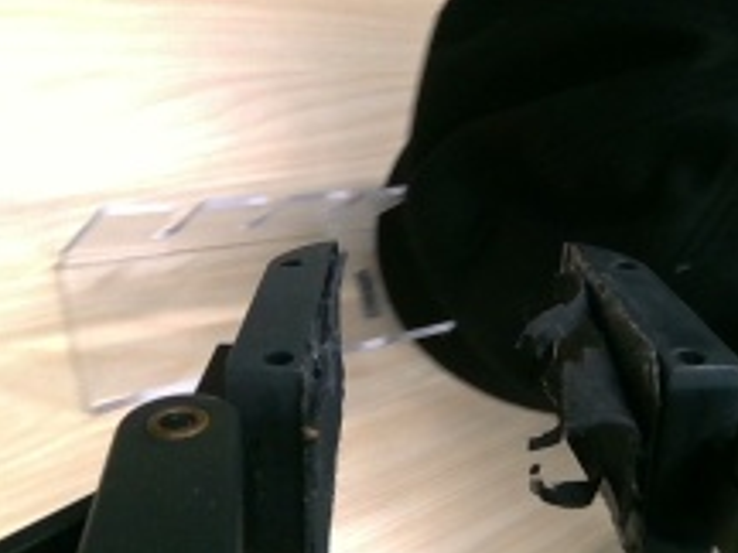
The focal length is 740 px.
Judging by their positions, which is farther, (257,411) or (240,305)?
(240,305)

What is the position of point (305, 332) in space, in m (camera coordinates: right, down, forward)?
(-0.007, 0.006, 0.085)

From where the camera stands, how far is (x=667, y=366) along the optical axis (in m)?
0.075

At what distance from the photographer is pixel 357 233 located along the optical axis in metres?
0.395

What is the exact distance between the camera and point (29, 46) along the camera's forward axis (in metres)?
0.321

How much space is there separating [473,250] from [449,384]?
0.157 metres

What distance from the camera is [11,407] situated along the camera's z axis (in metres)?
0.286

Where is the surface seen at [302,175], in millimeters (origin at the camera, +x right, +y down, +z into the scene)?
(-34, -52, 386)

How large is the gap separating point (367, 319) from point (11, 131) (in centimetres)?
18.5

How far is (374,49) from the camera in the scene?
0.435m

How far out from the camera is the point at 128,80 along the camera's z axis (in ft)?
1.128

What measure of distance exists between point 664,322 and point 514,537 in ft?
1.166

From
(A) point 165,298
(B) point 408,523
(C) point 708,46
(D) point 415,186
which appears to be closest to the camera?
(C) point 708,46

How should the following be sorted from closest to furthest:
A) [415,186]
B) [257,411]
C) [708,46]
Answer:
[257,411] < [708,46] < [415,186]

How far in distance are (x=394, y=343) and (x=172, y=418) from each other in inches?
12.68

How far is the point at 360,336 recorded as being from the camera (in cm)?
38.0

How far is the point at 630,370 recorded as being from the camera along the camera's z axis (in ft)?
0.277

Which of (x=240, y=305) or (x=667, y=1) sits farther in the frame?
(x=240, y=305)

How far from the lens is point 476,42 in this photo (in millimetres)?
260

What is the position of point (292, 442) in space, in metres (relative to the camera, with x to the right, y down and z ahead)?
(-0.008, 0.017, 0.079)

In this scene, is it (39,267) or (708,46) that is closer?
(708,46)

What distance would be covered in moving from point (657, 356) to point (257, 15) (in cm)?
36.0

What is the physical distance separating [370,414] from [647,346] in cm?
30.3
